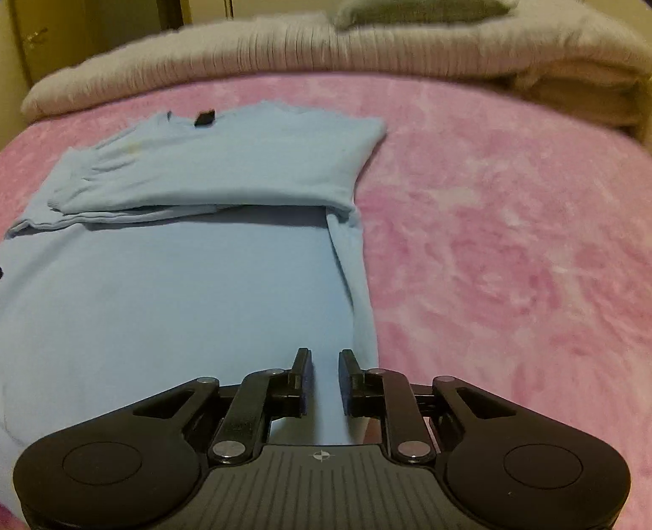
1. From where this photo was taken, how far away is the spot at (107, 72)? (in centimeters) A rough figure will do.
55 centimeters from the camera.
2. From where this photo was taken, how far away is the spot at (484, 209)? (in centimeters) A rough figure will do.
27 centimeters from the camera.
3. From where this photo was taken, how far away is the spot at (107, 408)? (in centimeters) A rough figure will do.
14 centimeters from the camera.
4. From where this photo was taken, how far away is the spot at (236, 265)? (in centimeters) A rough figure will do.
22 centimeters from the camera.
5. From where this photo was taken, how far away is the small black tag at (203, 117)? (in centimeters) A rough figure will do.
40 centimeters from the camera.
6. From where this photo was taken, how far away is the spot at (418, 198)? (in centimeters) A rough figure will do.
28 centimeters from the camera.
